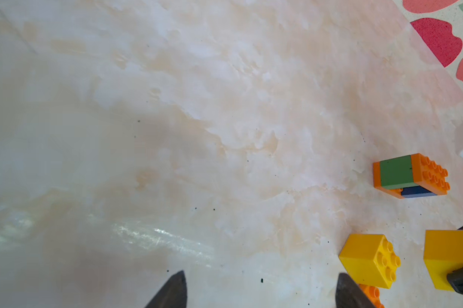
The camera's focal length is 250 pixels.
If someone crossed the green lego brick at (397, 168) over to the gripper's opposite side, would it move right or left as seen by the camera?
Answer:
left
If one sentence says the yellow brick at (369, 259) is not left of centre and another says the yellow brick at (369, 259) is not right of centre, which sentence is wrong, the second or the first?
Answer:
the second
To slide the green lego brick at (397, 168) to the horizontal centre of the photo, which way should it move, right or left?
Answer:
left
